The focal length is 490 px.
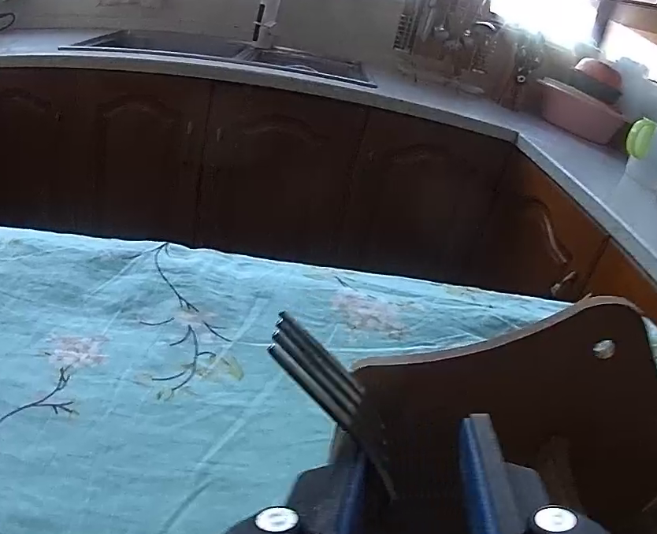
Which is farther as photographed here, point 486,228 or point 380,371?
point 486,228

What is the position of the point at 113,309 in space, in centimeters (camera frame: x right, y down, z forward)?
(-16.6, 2.9, 34.7)

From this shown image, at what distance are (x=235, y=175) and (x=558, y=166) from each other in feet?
2.324

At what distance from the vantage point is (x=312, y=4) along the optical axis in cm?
137.1

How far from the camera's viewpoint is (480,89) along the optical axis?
1.375m

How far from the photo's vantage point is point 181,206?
1150mm

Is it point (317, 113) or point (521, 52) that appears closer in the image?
point (317, 113)

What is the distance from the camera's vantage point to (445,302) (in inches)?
17.18

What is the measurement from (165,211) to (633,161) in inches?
45.22

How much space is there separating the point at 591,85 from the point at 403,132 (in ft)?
2.428

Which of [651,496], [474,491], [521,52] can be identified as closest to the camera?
[474,491]

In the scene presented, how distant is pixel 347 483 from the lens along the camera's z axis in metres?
0.091

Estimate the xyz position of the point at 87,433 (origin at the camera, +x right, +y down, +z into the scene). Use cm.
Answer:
(-14.7, 9.3, 25.1)

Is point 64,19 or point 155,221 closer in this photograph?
point 155,221

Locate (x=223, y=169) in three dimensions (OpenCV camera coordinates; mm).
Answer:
(-249, -226, 1105)

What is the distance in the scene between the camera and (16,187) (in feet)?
3.564

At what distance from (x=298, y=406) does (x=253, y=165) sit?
0.875m

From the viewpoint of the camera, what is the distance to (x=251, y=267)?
1.415 ft

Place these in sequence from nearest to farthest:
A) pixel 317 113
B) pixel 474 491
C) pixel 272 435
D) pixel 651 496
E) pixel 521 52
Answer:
1. pixel 474 491
2. pixel 651 496
3. pixel 272 435
4. pixel 317 113
5. pixel 521 52

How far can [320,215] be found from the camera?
117.3cm

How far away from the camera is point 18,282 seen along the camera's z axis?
13.54 inches

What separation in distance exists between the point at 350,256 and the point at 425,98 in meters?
0.434

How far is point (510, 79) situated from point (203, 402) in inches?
54.57
